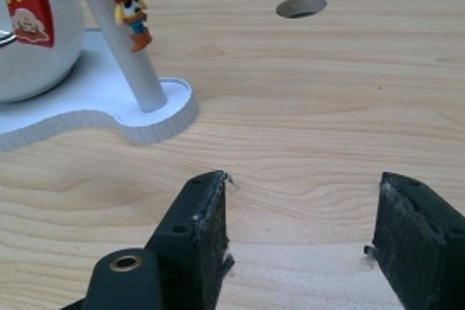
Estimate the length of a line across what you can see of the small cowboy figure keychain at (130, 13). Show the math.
Physical size ≈ 1.7 cm
Edge pixels: (115, 21), (145, 6)
Size in the image = √((145 − 115)² + (21 − 6)²) = 34 px
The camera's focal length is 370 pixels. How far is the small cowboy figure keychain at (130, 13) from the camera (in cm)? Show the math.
Depth = focal length × physical size ÷ size in the image = 370 × 1.7 ÷ 34 = 18.5 cm
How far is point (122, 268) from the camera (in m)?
0.07
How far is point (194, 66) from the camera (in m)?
0.31
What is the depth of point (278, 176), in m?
0.21
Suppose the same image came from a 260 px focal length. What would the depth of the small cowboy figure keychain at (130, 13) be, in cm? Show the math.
Depth = focal length × physical size ÷ size in the image = 260 × 1.7 ÷ 34 = 13.0 cm
